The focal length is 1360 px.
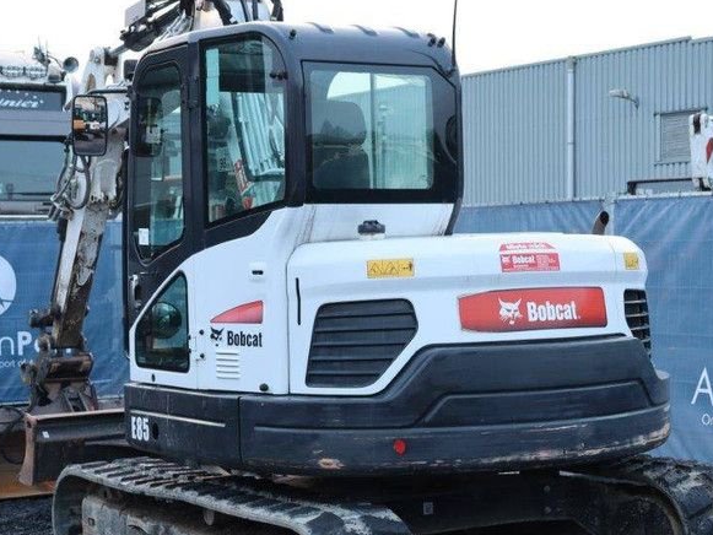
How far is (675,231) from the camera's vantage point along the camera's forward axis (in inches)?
407

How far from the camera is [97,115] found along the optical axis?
9.01 m

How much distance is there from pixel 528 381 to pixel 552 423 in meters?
0.25

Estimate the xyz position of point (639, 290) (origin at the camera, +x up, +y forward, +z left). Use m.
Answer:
(-0.12, 7.18, -1.50)

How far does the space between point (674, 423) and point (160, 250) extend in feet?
15.4

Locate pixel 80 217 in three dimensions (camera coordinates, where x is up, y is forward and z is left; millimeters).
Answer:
(359, 9906, 2001)

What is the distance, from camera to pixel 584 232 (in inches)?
461

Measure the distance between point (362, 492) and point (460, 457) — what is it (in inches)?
30.8

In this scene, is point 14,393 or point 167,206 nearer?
point 167,206

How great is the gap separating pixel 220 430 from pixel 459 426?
1251 millimetres

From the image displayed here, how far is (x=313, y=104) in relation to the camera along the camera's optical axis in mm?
6700

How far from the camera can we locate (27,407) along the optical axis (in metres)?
11.6

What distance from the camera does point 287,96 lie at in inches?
262

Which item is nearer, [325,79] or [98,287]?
[325,79]

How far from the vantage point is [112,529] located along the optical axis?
26.1ft

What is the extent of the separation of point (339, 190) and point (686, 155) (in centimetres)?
2642

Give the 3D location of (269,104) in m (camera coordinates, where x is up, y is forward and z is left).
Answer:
(0.81, 6.79, 0.43)

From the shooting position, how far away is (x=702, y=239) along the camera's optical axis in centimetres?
1011

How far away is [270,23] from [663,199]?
456 centimetres

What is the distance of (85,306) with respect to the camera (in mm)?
10428

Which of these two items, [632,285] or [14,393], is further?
[14,393]
